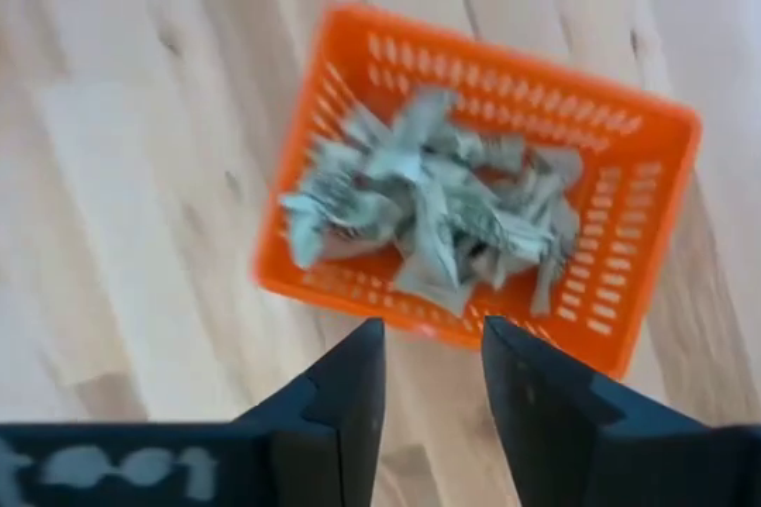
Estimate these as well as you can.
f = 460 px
Tell me the distance from the viewpoint to the orange bin at [382, 55].
a: 12.6 cm b: 29.4 cm c: 19.2 cm d: 8.2 cm
c
I need to line up with the orange bin at [382, 55]. How far sideways? Report lengths in cm.
left by 1.6 cm
by how far is the orange bin at [382, 55] above or below the gripper axis in the wrist cam image
a: down by 7.0 cm b: up by 7.0 cm
b
